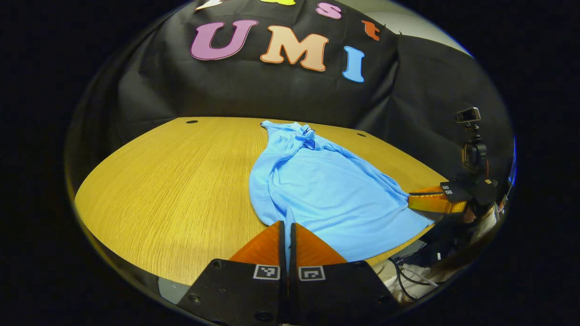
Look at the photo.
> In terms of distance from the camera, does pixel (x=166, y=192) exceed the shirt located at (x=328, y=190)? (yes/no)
no
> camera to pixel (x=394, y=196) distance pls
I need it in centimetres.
22.1 cm from the camera.
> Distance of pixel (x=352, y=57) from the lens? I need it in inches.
It's roughly 22.8 in from the lens.
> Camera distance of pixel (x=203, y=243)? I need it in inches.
It's 4.4 in away.
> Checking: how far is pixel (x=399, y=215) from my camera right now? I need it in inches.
Close to 7.0 in.
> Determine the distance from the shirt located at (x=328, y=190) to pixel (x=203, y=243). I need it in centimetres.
Best guess: 19.5 cm.
